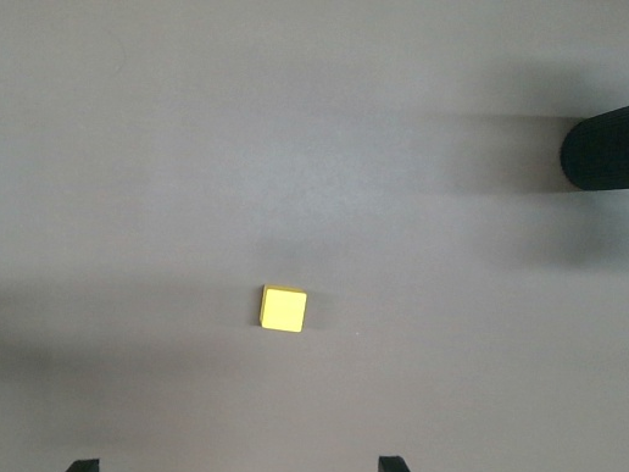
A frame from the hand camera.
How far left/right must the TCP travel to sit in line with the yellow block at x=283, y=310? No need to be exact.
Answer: From here, 3 cm right.
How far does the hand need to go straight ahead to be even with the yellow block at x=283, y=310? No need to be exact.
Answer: Around 42 cm to go.
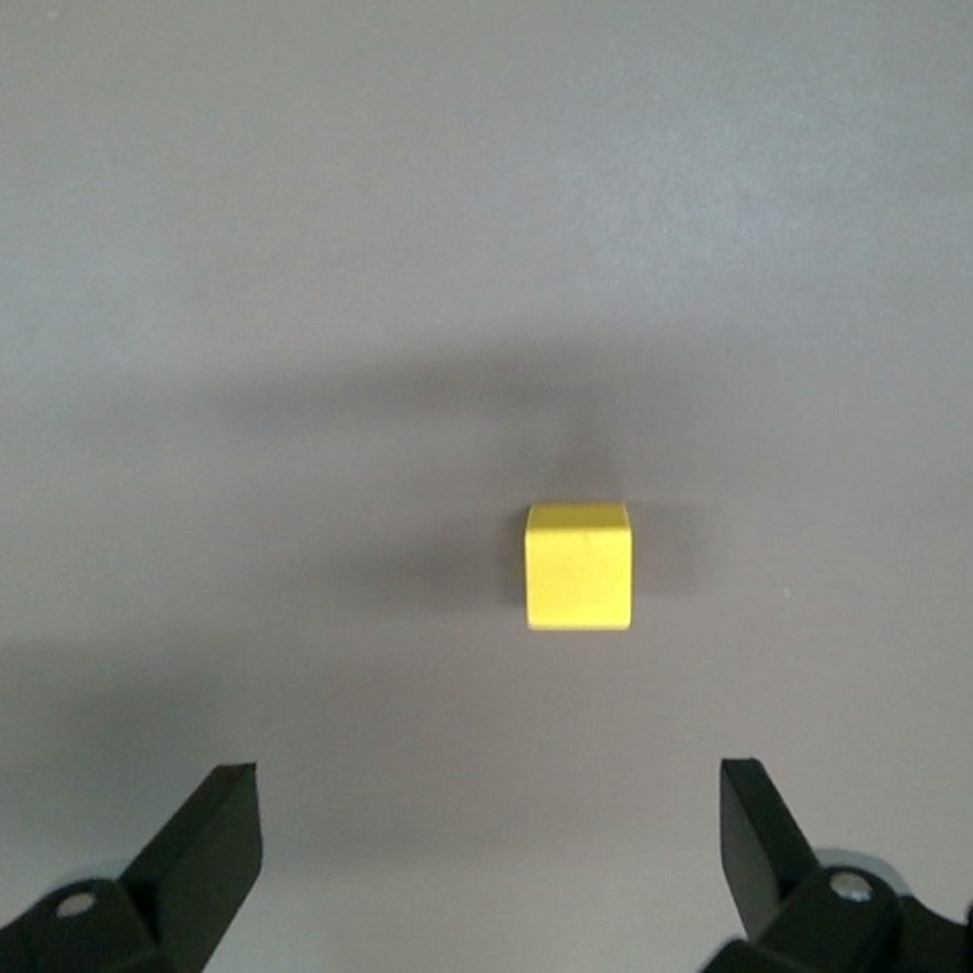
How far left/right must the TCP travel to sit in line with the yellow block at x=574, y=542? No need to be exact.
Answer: From here, 3 cm right.
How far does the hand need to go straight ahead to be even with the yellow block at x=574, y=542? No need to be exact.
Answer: Around 21 cm to go.
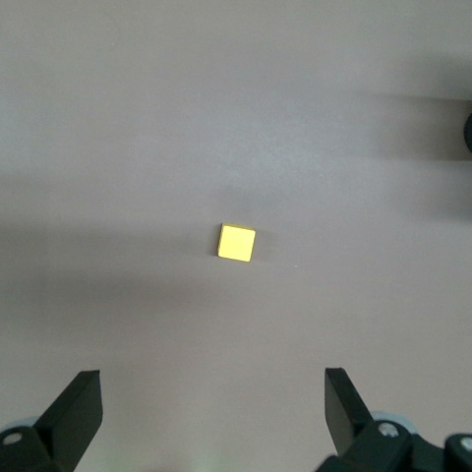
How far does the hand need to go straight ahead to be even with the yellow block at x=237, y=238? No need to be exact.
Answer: Around 43 cm to go.
